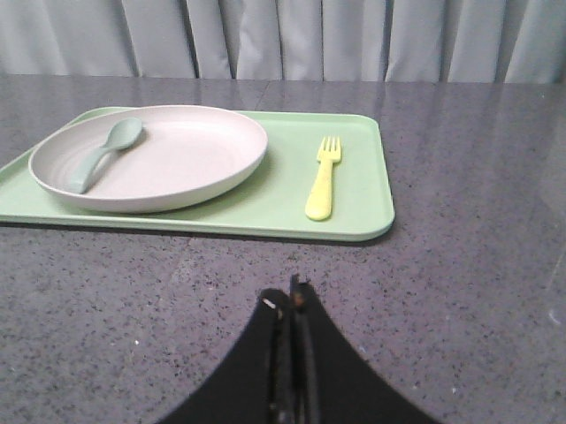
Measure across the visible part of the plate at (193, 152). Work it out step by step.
Real size: about 21.5 cm
Opposite edges: (33, 176), (267, 142)
Size in pixels = sqrt((267 - 33)^2 + (176 - 142)^2) = 236 px
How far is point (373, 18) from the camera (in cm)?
67.8
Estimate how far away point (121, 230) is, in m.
0.36
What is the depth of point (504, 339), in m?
0.26
